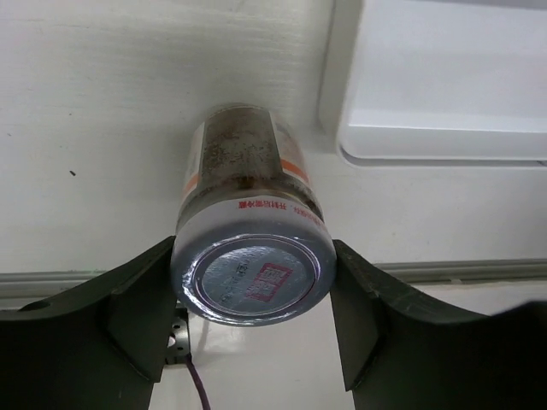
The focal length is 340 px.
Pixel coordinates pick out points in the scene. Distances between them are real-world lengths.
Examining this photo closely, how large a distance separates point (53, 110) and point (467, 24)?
231mm

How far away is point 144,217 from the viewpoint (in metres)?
0.240

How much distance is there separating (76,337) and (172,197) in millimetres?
172

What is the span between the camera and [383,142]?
0.201 m

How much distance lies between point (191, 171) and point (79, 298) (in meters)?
0.080

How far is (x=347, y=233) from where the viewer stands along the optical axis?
27.5 centimetres

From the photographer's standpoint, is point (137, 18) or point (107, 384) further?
point (137, 18)

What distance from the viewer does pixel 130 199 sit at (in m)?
0.229

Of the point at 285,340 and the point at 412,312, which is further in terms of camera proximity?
the point at 285,340

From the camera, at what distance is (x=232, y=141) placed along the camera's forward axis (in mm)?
152

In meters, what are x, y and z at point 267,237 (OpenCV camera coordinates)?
(0.000, 0.010, 0.111)

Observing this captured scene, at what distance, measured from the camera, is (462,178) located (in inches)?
9.92

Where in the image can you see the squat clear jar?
(249,247)

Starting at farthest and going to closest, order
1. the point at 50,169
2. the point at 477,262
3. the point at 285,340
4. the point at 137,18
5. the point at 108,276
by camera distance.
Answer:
1. the point at 285,340
2. the point at 477,262
3. the point at 50,169
4. the point at 137,18
5. the point at 108,276

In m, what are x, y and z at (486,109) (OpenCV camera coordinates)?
(0.140, -0.063, 0.211)

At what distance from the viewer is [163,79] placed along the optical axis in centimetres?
18.2

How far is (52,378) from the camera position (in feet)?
0.203

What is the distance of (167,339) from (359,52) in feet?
0.465
